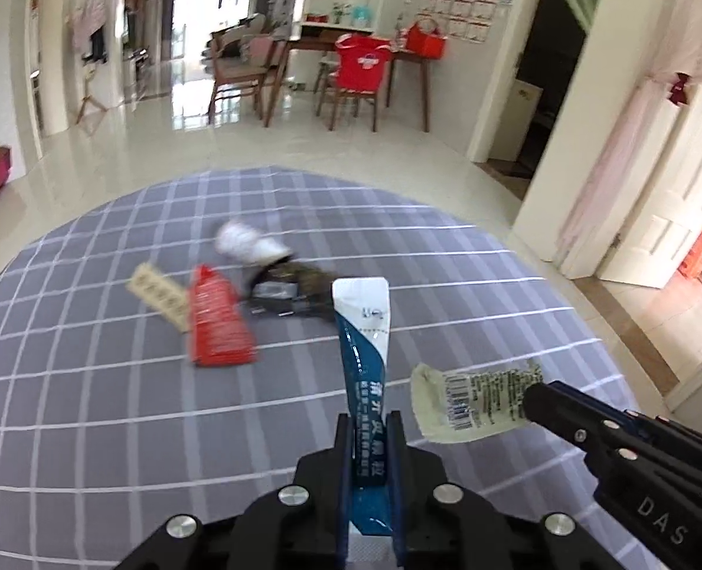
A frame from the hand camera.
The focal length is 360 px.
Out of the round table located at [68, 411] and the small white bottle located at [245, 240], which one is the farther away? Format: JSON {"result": "small white bottle"}
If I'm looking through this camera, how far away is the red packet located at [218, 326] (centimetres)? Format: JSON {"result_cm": 19.4}
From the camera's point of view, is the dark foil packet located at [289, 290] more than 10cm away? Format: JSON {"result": true}
